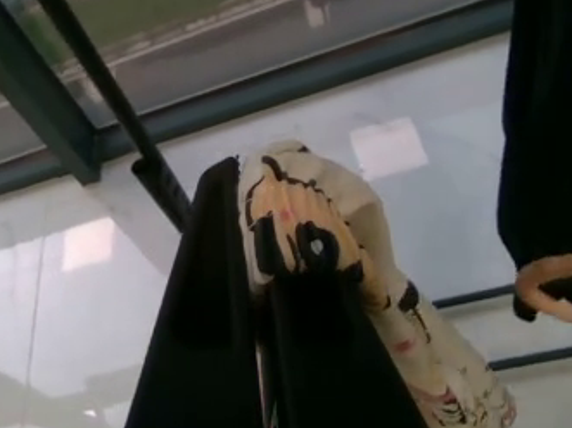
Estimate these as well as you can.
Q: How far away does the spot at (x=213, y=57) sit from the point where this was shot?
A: 1495 millimeters from the camera.
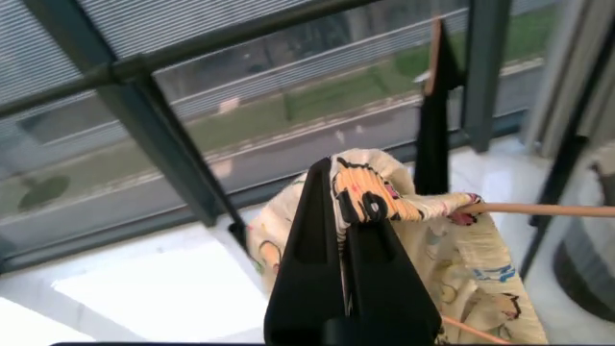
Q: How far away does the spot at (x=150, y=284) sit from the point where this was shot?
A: 1466 millimeters from the camera.
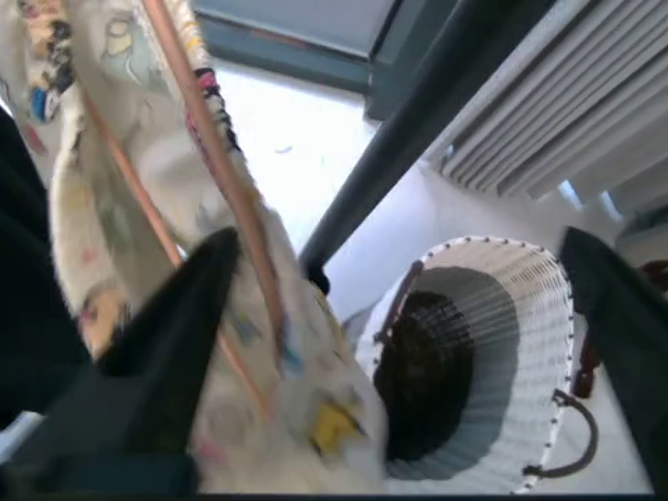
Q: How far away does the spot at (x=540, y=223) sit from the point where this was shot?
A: 1494 millimeters from the camera.
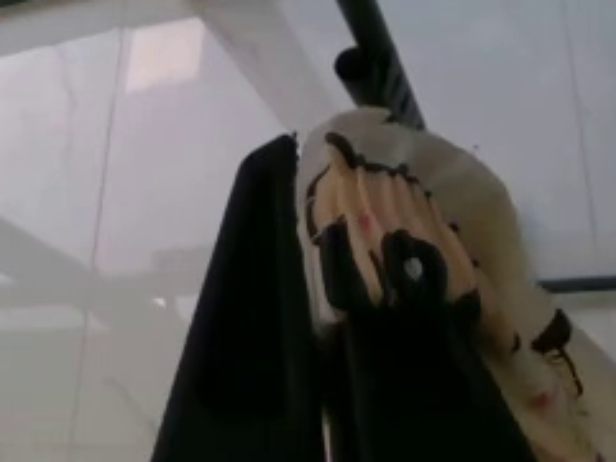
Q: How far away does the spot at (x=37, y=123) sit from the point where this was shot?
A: 1452 millimeters from the camera.
